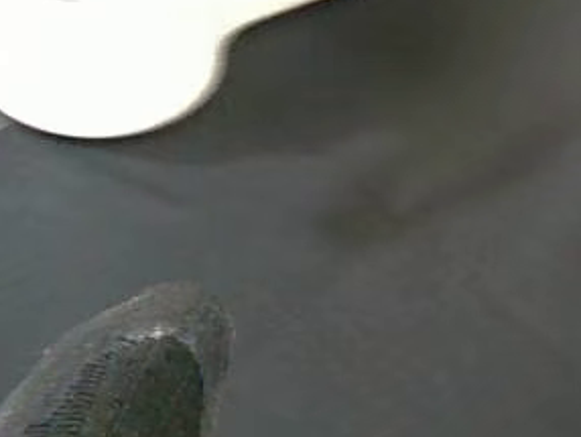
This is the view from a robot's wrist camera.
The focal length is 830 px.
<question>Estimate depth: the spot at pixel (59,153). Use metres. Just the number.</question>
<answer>0.188</answer>
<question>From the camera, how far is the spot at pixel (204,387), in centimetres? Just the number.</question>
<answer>9.0</answer>
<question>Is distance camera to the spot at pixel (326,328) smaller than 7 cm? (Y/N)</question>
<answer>N</answer>
